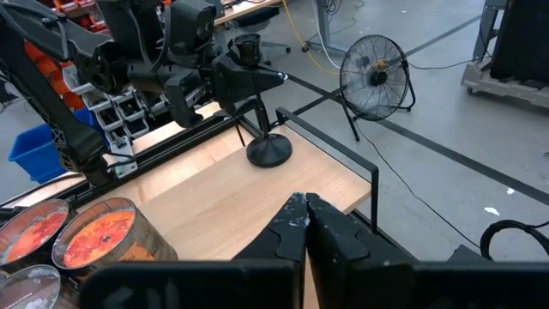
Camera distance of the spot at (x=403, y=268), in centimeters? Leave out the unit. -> 3.8
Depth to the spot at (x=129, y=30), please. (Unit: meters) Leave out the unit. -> 0.313
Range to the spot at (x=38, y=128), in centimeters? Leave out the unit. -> 212.6
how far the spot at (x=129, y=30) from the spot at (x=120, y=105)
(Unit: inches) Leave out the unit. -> 80.4
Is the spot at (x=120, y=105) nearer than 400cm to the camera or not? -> Yes
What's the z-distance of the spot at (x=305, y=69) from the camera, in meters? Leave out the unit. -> 2.898
